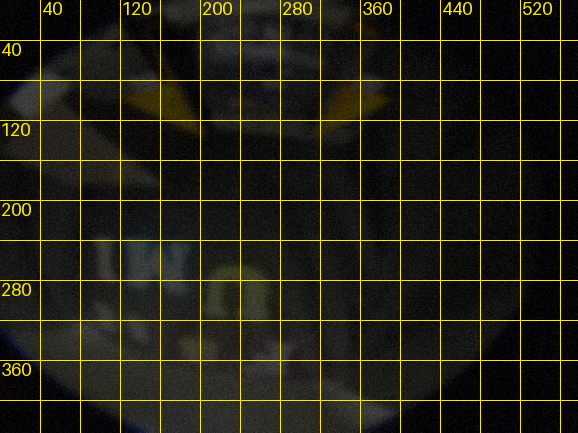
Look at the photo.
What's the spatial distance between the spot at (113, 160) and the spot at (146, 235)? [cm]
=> Approximately 73.7 cm.
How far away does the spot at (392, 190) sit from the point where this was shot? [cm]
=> About 70.7 cm.
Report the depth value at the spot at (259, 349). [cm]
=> Its depth is about 80.4 cm.
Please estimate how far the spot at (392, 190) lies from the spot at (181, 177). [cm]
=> Estimated: 95.8 cm.
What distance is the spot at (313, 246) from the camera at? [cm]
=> The depth is 84.8 cm.
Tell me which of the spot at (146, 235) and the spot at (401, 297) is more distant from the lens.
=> Probably the spot at (146, 235).
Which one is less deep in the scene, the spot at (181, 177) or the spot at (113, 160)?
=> The spot at (113, 160) is closest.
